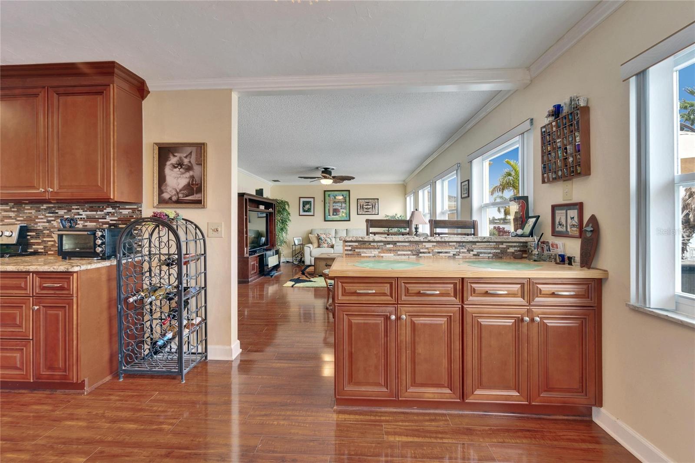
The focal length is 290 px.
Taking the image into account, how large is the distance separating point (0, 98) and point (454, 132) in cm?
472

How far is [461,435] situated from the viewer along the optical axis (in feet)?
5.54

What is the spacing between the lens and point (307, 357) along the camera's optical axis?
2686 mm

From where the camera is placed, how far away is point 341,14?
5.81 ft

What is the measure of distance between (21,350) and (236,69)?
2591 mm

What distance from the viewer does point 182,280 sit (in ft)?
7.41

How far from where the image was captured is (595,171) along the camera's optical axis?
71.2 inches

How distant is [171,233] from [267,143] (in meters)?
2.61

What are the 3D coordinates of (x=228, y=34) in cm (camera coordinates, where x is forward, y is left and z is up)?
(195, 79, 131)

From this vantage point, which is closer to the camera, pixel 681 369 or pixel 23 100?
pixel 681 369

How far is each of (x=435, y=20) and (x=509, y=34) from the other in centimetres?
56

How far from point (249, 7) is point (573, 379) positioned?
2929mm

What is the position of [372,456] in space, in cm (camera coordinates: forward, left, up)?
(154, -13, -118)

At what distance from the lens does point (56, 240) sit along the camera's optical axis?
2.67 meters

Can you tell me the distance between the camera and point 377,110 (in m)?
3.45

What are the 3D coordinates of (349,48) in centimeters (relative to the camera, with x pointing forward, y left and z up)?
(212, -2, 131)

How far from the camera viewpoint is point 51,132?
2.31m

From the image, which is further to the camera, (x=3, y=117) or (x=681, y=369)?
(x=3, y=117)

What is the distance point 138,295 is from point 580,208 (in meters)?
3.26

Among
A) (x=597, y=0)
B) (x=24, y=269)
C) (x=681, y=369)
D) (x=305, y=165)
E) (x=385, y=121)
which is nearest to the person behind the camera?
(x=681, y=369)

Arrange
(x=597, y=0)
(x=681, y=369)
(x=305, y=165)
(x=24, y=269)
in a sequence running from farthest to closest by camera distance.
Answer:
(x=305, y=165)
(x=24, y=269)
(x=597, y=0)
(x=681, y=369)

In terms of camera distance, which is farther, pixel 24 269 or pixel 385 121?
pixel 385 121

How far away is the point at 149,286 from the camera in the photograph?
98.2 inches
